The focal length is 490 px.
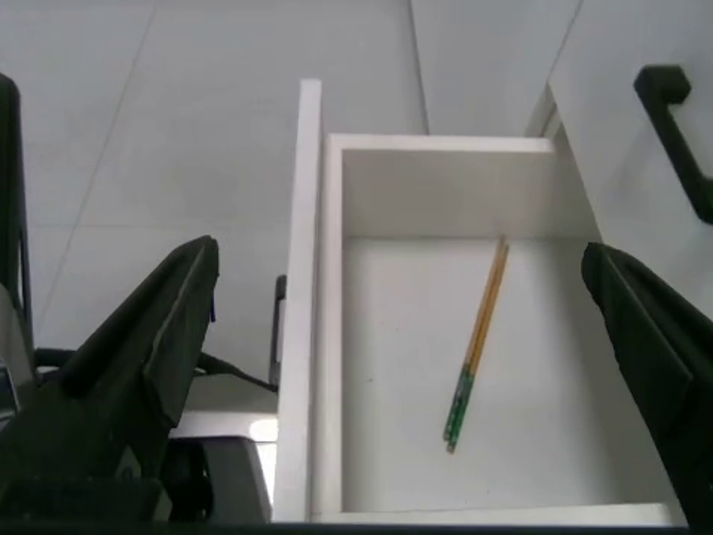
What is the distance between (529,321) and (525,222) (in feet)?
0.354

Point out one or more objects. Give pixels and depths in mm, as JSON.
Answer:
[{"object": "chopsticks", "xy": [473, 349], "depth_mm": 469}]

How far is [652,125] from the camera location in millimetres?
242

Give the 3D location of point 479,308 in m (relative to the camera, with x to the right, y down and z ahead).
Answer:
(0.127, 0.042, 0.496)

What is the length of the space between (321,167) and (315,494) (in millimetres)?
246

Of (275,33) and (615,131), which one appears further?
(275,33)

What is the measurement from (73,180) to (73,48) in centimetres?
48.5

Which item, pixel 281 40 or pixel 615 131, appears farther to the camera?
pixel 281 40

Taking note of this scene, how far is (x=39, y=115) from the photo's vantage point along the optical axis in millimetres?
1190

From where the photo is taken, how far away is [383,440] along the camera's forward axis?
423 millimetres

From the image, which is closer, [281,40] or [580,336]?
[580,336]

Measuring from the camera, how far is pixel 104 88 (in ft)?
4.050

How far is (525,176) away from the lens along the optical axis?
0.460 metres

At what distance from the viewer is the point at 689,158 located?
22.0cm

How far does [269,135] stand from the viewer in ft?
3.731

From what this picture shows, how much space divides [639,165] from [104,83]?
1324mm

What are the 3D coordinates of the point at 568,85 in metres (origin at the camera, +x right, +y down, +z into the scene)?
(0.159, -0.137, 0.358)

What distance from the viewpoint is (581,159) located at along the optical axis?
34.3 cm
